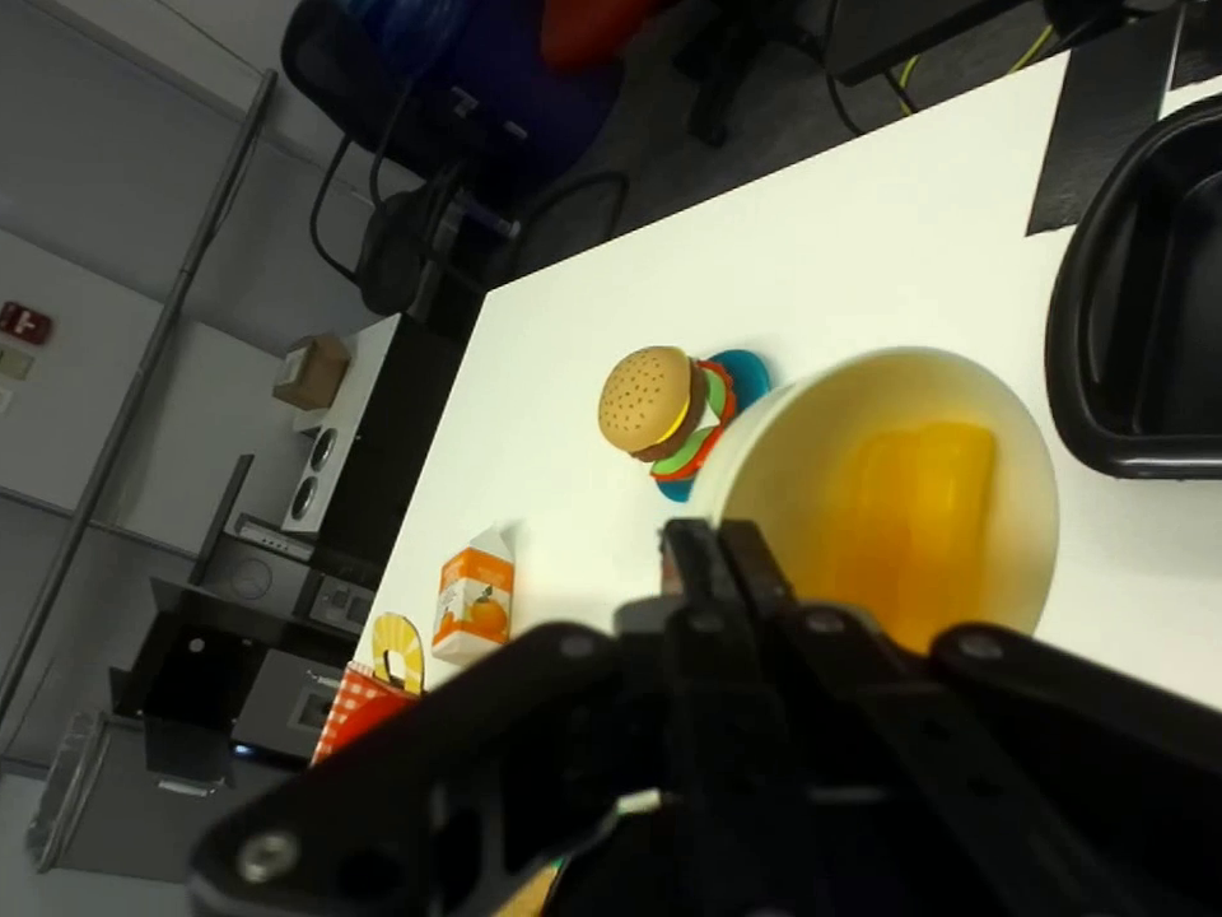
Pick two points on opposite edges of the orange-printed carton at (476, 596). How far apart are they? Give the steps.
Physical size ≈ 5.1 cm
Edge pixels: (440, 591), (510, 601)
Size in the image = √((510 - 440)² + (601 - 591)²) = 71 px
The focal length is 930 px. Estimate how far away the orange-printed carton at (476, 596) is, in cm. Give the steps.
Distance from the camera = focal length × physical size / size in the image = 930 × 5.1 / 71 = 66.8 cm
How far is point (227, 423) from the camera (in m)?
2.73
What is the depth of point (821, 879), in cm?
7.5
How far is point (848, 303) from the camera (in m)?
0.51
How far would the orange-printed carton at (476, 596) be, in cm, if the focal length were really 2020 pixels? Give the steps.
Distance from the camera = focal length × physical size / size in the image = 2020 × 5.1 / 71 = 145.1 cm
